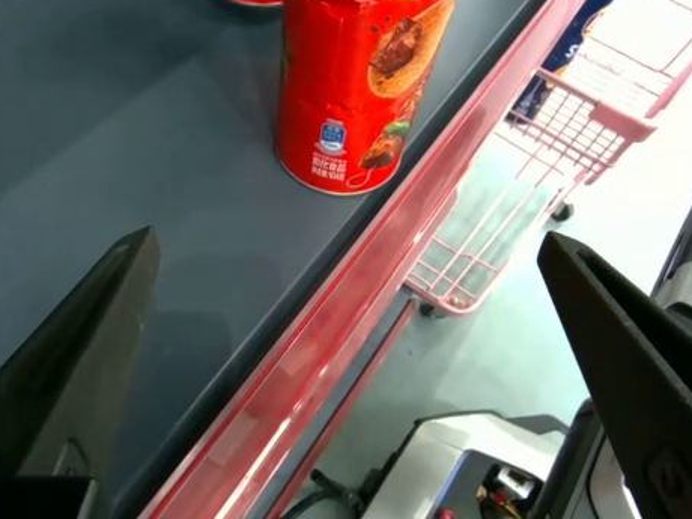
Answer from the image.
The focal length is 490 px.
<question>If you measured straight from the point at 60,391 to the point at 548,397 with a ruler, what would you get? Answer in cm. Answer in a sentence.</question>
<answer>They're about 133 centimetres apart.</answer>
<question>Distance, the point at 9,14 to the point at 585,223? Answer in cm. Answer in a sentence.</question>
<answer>I'd say 151 centimetres.</answer>
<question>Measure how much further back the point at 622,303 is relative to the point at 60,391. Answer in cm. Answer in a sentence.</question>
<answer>The gap is 3 centimetres.</answer>
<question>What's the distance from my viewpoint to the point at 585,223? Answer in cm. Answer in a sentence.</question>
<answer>It's about 149 centimetres away.</answer>
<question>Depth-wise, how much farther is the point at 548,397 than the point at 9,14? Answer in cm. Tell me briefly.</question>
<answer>Approximately 97 centimetres.</answer>
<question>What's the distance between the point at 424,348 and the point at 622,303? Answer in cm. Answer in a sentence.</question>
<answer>It comes to 115 centimetres.</answer>
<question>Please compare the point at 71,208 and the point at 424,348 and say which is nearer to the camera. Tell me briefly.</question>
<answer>The point at 71,208.</answer>
